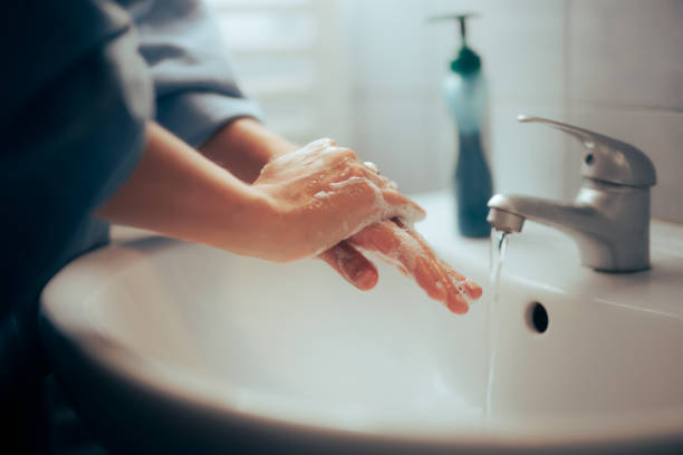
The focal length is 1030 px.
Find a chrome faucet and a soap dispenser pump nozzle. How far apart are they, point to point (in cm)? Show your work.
Chrome faucet: pixel (595, 203), depth ≈ 81.0 cm
Soap dispenser pump nozzle: pixel (464, 51), depth ≈ 94.0 cm
Difference in the image plane ≈ 16.7 cm
Depth difference = 94.0 - 81.0 = 13.0 cm
Total distance = sqrt(difference in the image plane^2 + depth difference^2) = sqrt(16.7^2 + 13.0^2) = 21.2 cm
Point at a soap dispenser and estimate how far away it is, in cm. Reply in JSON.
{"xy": [468, 135], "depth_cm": 94.7}
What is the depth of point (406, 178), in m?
1.261
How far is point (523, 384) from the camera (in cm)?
83.7
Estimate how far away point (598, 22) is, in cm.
89.5
